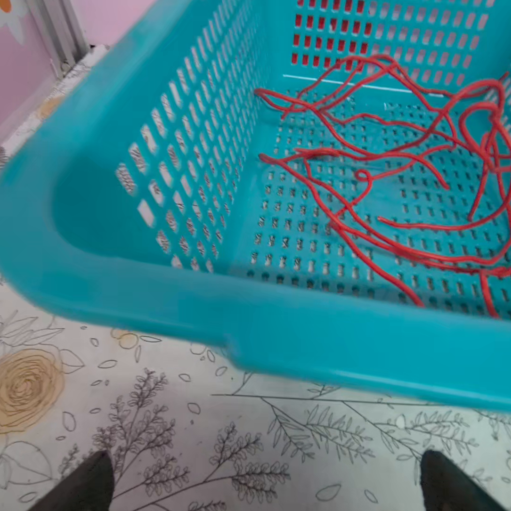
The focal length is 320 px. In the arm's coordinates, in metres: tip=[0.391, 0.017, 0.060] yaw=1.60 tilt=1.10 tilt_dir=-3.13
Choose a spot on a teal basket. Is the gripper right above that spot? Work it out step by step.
Teal basket: at (143, 227)
Where the gripper would land: (265, 490)
Gap right in the picture: about -0.044 m
Gap up in the picture: about 0.067 m
Picture right, in the arm's axes = (cos(yaw), sin(yaw)) = (cos(1.60), sin(1.60)) = (-0.029, 1.000)
Picture up, in the arm's axes = (-sin(yaw), cos(yaw)) = (-1.000, -0.029)
Move = gap right * picture right + gap up * picture up = -0.044 * (-0.029, 1.000) + 0.067 * (-1.000, -0.029) = (-0.066, -0.046) m
New position = tip + move = (0.391, 0.017) + (-0.066, -0.046) = (0.325, -0.029) m
Length of the move = sqrt((-0.066)^2 + (-0.046)^2) = 0.080 m
Lined up (within 0.02 m)? 0.080 >= 0.02, so no
